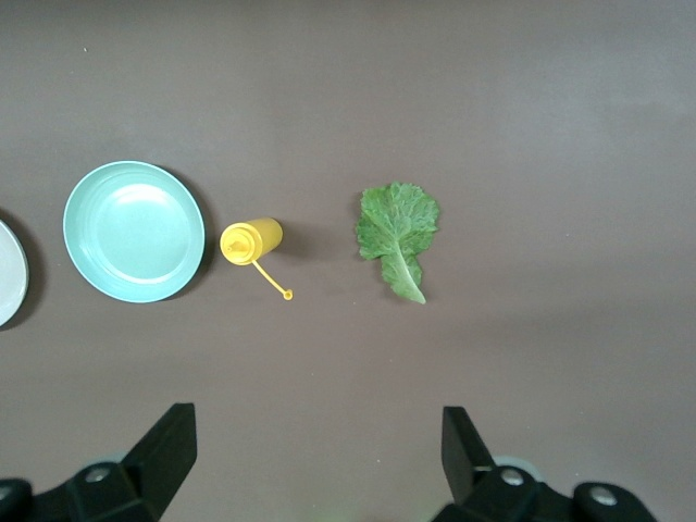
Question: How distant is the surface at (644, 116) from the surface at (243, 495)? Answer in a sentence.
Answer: As the crow flies, the surface at (243, 495) to the surface at (644, 116) is 0.827 m.

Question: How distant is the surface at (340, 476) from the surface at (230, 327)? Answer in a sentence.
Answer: As the crow flies, the surface at (230, 327) to the surface at (340, 476) is 0.300 m.

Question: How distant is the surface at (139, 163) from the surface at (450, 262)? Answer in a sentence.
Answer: As the crow flies, the surface at (450, 262) to the surface at (139, 163) is 0.454 m.

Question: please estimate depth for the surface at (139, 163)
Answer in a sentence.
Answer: In this image, the depth of the surface at (139, 163) is roughly 0.568 m.

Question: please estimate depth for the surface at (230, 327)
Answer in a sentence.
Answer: Relative to the camera, the surface at (230, 327) sits at a depth of 0.633 m.

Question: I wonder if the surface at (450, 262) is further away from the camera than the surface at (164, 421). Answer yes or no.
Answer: Yes

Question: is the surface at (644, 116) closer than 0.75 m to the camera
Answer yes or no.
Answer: Yes

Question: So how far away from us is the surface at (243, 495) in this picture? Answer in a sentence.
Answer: Along the camera's viewing axis, the surface at (243, 495) is 0.682 m out.

